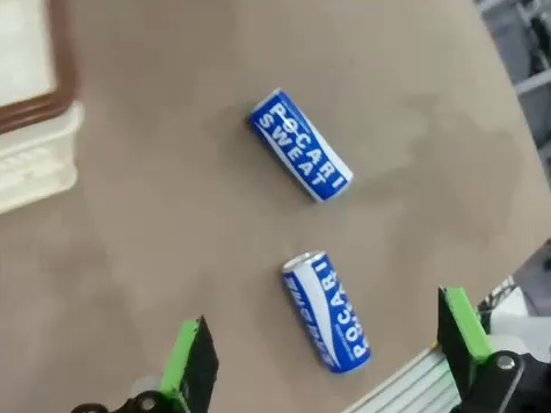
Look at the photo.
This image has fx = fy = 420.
Estimate how far from the lens the can at <311, 279> is. (Unit: inches)
=> It's roughly 17.9 in from the lens.
Can the hand, opened 4 in, get around the can at <311, 279>?
=> Yes.
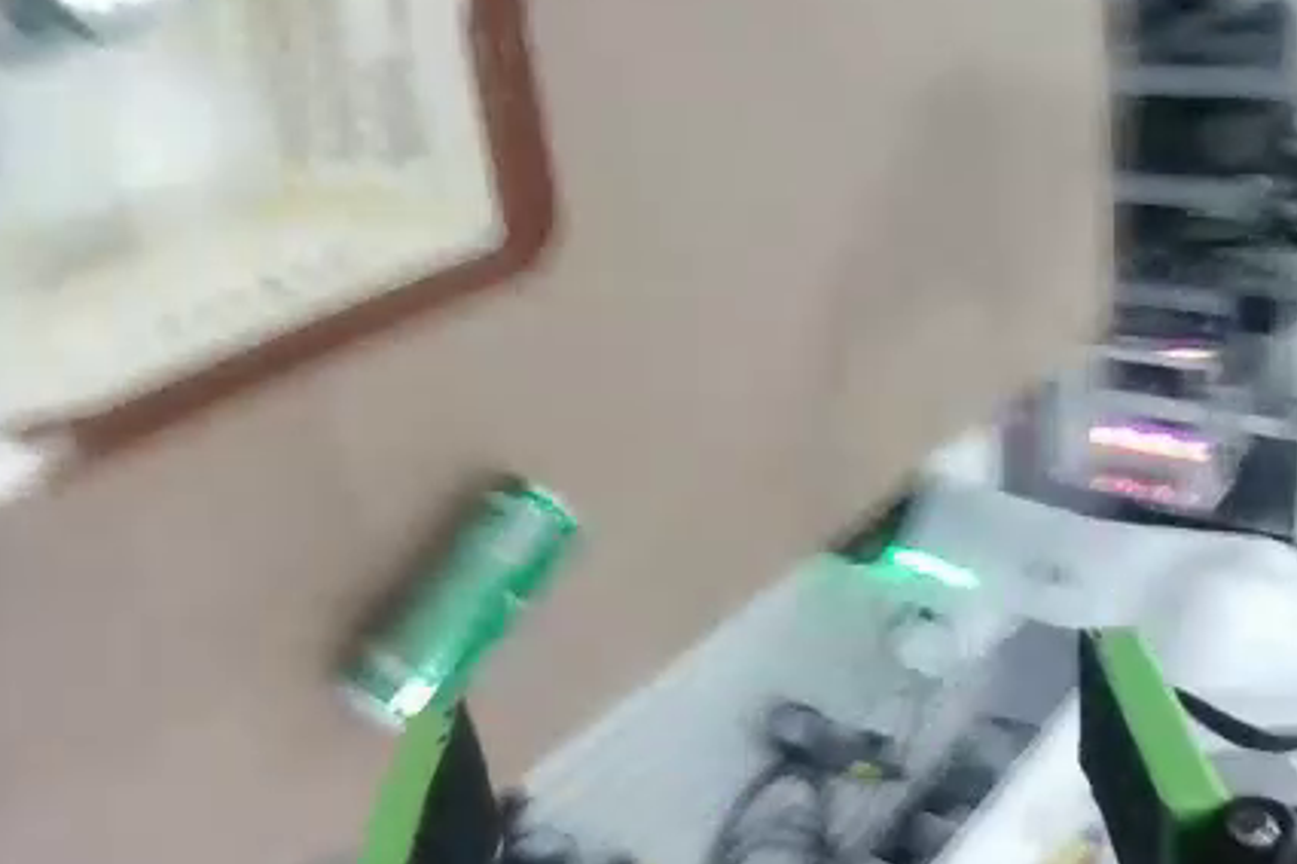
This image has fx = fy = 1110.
Estimate how far from the lens the can at <419, 657> is. (Unit: inches)
=> It's roughly 20.1 in from the lens.
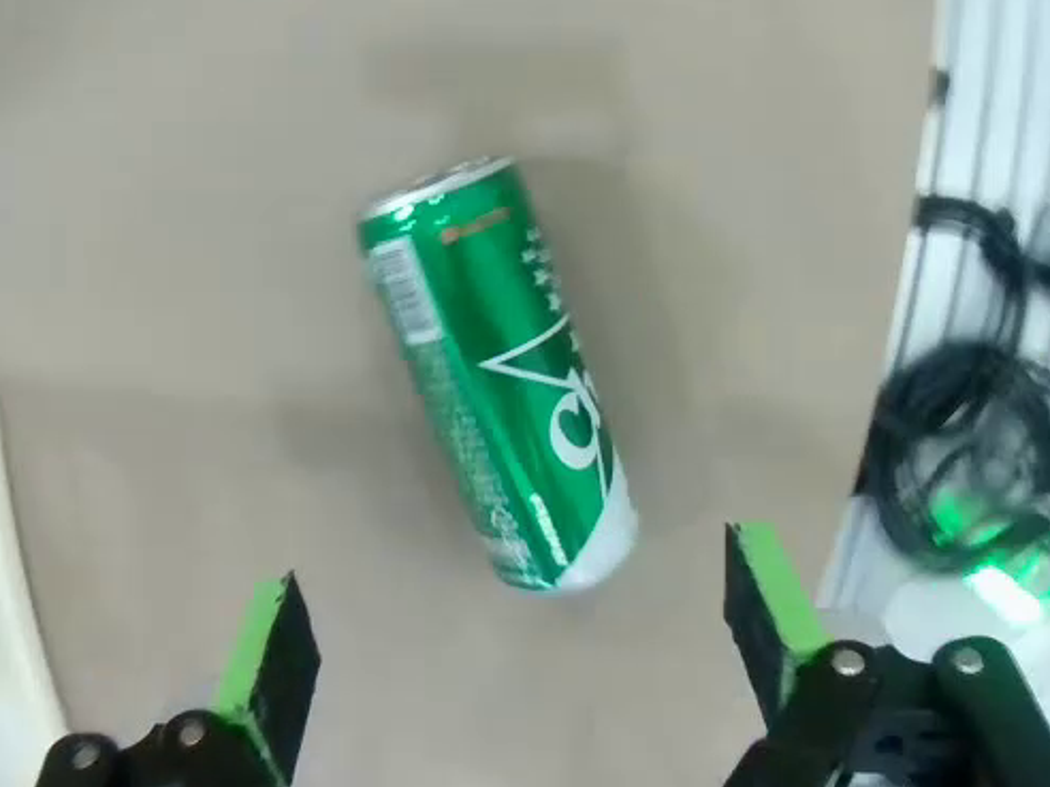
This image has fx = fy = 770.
Estimate how far from the lens the green can at <462, 271> is. (Unit: inches)
=> It's roughly 8.4 in from the lens.
